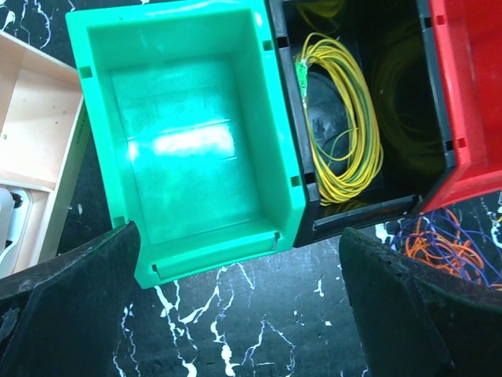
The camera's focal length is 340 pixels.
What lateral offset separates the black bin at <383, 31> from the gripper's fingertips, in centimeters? Roughly 11.8 centimeters to the right for the black bin at <383, 31>.
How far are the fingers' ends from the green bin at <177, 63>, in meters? 0.184 meters away.
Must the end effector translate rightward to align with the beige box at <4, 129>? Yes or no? No.
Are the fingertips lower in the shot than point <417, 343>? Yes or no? No.
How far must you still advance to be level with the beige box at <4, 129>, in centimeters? Roughly 11.7 centimeters.
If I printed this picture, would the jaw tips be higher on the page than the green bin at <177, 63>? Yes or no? No.
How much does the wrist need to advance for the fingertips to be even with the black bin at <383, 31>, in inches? Approximately 7.7 inches.
